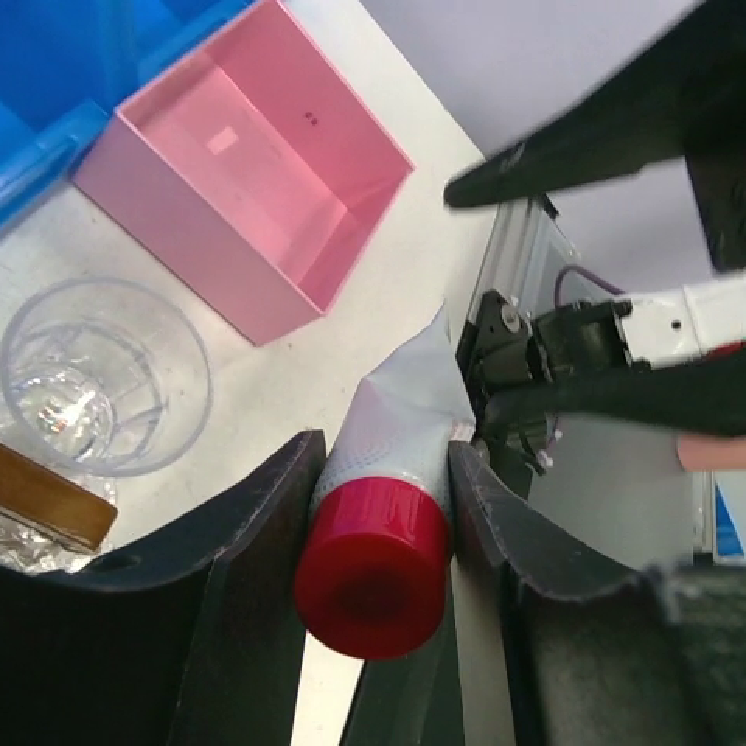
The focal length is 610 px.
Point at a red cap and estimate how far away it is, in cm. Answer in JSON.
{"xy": [370, 574], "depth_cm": 10.3}
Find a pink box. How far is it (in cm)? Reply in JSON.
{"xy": [246, 163], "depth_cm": 43.5}
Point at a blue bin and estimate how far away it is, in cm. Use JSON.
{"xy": [22, 78], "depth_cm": 30.7}
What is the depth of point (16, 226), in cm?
31.8
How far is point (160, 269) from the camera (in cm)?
36.9
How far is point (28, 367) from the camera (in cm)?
30.5
